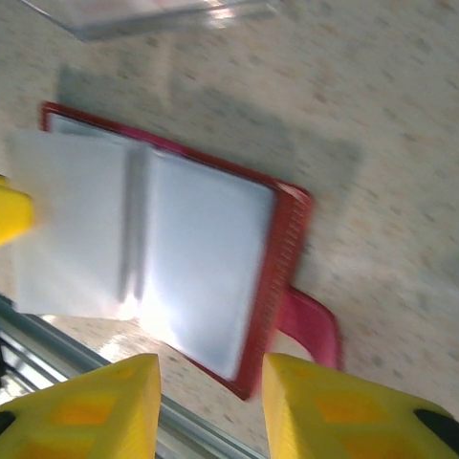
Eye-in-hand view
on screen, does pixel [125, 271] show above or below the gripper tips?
above
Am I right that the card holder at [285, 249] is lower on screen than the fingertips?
no
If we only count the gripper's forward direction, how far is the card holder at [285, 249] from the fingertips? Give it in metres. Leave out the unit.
0.05
